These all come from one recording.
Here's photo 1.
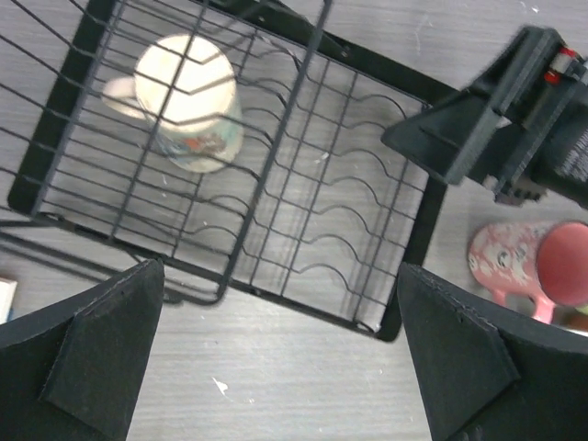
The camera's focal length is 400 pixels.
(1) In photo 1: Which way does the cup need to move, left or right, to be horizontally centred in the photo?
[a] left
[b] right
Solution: a
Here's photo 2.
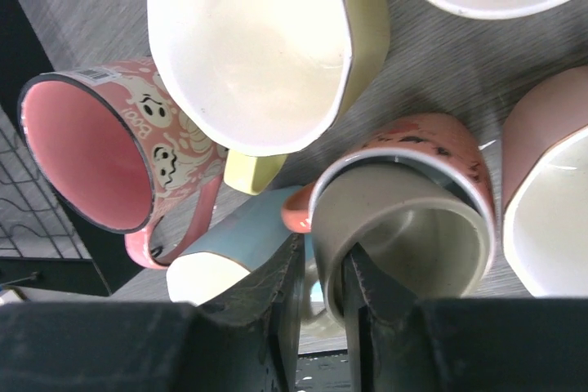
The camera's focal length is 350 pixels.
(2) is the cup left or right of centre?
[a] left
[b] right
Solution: b
